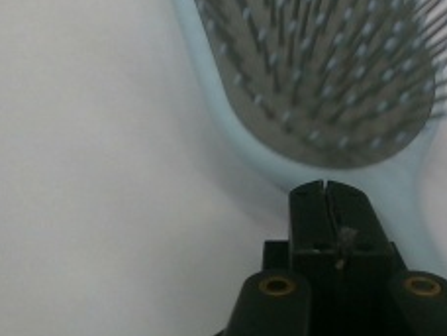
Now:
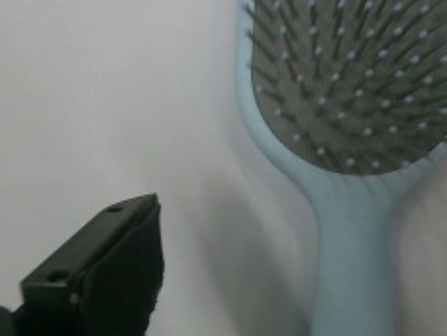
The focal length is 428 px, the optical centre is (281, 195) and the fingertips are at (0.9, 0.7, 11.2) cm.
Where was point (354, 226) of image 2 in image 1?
[390, 215]
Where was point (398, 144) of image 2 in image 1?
[398, 120]
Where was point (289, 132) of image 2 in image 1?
[289, 143]
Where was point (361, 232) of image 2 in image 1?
[397, 218]
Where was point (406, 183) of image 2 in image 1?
[416, 156]
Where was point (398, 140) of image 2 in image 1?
[397, 116]
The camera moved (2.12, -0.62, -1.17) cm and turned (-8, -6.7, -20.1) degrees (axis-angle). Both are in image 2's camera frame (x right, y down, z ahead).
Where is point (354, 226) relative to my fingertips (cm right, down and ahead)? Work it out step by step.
In image 1: (390, 215)
Lens distortion: small
Without the rotation = (390, 215) rotated by (8, 6.7, 20.1) degrees = (440, 202)
Parallax in x = 440 - 354 = 86 px
Pixels from centre = 440 - 281 = 159 px
Depth = (focal length * move right - pixels from centre * move ahead) / parallax = (428 * 2.12 - 159 * (-1.17)) / 86 = (907.36 - (-186.03)) / 86 = 1093.39 / 86 = 12.7 cm
Right of the camera = (x - centre x) * depth / focal length = (354 - 281) * 12.7 / 428 = 2.2 cm
Down from the camera = (y - centre y) * depth / focal length = (226 - 195) * 12.7 / 428 = 0.9 cm
Offset = (right, down, depth) - fingertips = (2.2, 0.9, 12.7) - (0.9, 0.7, 11.2) = (1.3, 0.2, 1.5) cm
Between the fingers? maybe
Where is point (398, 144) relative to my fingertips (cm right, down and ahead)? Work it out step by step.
In image 1: (398, 120)
Lens distortion: small
Without the rotation = (398, 120) rotated by (8, 6.7, 20.1) degrees = (488, 111)
Parallax in x = 488 - 398 = 90 px
Pixels from centre = 488 - 281 = 207 px
Depth = (focal length * move right - pixels from centre * move ahead) / parallax = (428 * 2.12 - 207 * (-1.17)) / 90 = (907.36 - (-242.19)) / 90 = 1149.55 / 90 = 12.8 cm
Right of the camera = (x - centre x) * depth / focal length = (398 - 281) * 12.8 / 428 = 3.5 cm
Down from the camera = (y - centre y) * depth / focal length = (144 - 195) * 12.8 / 428 = -1.5 cm
Offset = (right, down, depth) - fingertips = (3.5, -1.5, 12.8) - (0.9, 0.7, 11.2) = (2.6, -2.2, 1.6) cm
Between the fingers? no
